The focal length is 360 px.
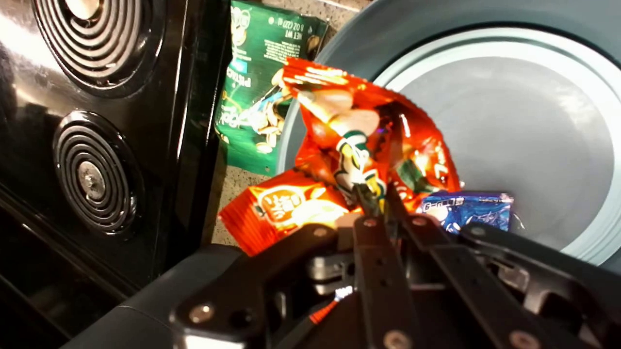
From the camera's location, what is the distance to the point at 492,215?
28.5 cm

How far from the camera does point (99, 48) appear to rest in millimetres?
407

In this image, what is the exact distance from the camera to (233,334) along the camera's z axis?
0.086 meters

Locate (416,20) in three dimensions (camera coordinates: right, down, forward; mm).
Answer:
(70, -105, 240)

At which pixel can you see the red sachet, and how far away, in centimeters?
[335,150], 16.3 centimeters

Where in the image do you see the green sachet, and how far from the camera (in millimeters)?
[257,96], 348 millimeters

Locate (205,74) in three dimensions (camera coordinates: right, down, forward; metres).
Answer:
(-0.114, -0.108, 0.380)

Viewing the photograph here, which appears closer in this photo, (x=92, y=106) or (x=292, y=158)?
(x=292, y=158)

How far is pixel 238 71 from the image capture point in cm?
34.3

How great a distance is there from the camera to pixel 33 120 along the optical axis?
0.523 m

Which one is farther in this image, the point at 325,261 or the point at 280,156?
the point at 280,156

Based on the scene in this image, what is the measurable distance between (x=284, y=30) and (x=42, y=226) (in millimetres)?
541

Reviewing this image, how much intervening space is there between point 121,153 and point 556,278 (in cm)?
47.2

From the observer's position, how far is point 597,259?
0.252m

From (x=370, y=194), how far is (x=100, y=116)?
16.73 inches

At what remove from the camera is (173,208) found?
17.43 inches

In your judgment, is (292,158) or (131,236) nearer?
(292,158)

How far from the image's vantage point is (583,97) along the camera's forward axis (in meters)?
0.246

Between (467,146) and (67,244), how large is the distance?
598 millimetres
